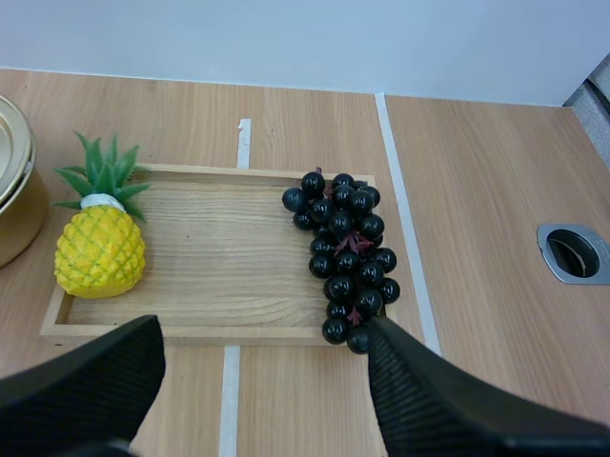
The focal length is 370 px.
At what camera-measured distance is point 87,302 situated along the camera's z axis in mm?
284

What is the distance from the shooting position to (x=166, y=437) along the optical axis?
0.254 m

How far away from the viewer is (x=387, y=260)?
0.958ft

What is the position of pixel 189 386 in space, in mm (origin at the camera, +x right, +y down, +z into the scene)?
(-87, 114, 272)

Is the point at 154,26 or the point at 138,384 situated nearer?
the point at 138,384

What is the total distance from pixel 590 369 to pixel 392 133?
0.981 ft

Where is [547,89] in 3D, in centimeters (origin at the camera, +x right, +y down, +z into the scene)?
(31.1, -18.6, 47.3)

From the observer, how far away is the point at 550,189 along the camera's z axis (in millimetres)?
416

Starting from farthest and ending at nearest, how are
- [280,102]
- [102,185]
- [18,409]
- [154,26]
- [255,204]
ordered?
[280,102]
[154,26]
[255,204]
[102,185]
[18,409]

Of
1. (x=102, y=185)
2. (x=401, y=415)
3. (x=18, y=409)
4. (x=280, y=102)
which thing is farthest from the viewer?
(x=280, y=102)

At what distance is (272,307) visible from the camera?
0.988 ft

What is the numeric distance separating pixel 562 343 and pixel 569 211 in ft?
0.517

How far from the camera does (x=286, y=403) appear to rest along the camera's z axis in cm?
27.4

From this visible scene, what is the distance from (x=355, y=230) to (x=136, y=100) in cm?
29.5

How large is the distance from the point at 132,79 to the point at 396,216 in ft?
1.119

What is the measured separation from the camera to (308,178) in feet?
1.025

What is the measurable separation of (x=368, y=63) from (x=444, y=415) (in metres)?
0.433

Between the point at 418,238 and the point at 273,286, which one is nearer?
the point at 273,286

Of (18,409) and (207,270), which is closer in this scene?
(18,409)

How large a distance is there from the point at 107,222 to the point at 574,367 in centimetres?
39.5

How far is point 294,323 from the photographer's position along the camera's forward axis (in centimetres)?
29.7

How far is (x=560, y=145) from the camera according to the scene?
1.501ft

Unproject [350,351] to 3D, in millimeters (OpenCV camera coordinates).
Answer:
(35, 97, 298)
